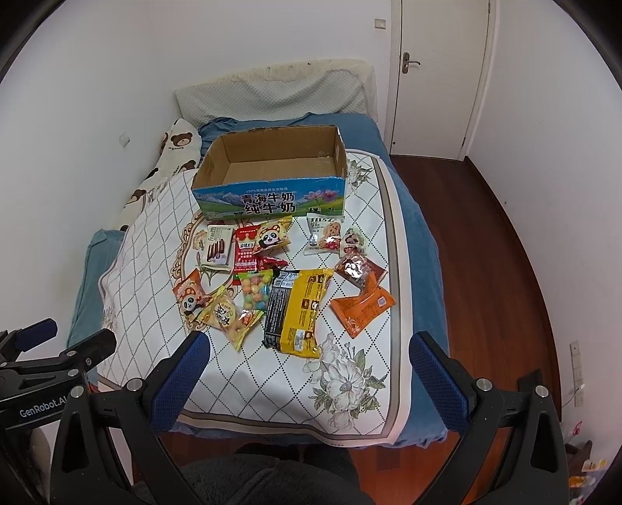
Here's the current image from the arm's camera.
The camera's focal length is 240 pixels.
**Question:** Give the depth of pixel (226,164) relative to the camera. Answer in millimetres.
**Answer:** That's 582 mm.

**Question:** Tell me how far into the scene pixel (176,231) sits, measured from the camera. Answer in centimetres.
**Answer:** 50.3 cm from the camera.

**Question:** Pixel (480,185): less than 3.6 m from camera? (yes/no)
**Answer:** yes

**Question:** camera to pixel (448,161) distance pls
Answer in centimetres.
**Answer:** 182.8 cm.

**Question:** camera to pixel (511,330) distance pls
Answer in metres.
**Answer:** Maybe 1.003 m.

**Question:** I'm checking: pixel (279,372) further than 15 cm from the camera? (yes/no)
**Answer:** yes

